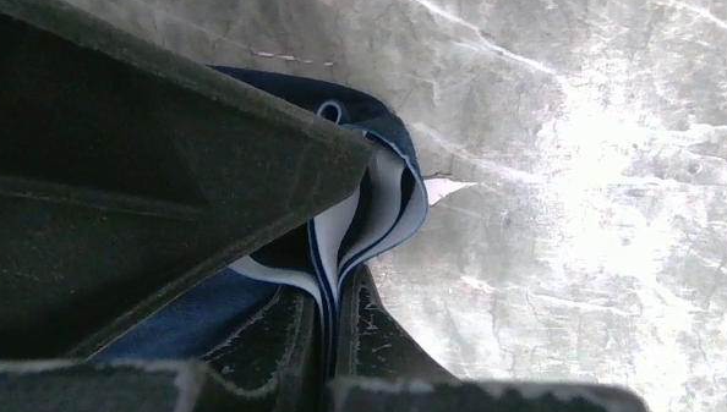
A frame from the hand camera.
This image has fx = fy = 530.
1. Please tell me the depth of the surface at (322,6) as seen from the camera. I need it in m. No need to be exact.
0.14 metres
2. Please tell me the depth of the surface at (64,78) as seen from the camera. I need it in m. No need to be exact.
0.07 metres
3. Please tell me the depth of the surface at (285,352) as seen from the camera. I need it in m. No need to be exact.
0.08 metres
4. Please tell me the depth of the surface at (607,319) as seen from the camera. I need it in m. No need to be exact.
0.16 metres
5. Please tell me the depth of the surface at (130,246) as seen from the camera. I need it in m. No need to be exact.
0.09 metres
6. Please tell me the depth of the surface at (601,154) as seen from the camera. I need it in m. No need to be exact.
0.14 metres
